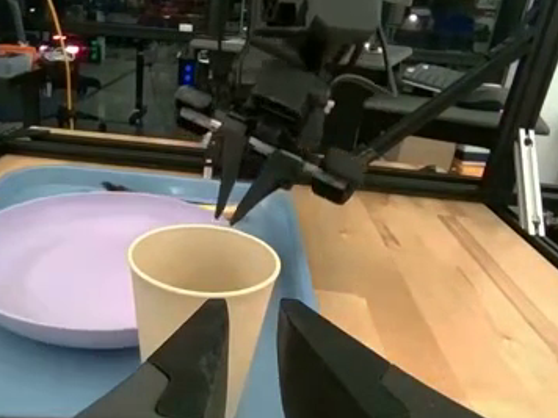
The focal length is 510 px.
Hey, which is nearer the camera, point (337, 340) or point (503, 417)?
point (337, 340)
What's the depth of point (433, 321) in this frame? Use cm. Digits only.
46.9
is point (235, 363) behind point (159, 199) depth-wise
no
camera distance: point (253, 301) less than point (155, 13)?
yes
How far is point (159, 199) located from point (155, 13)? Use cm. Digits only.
338.4
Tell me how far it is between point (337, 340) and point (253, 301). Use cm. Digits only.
17.8
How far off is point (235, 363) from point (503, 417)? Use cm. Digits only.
20.5
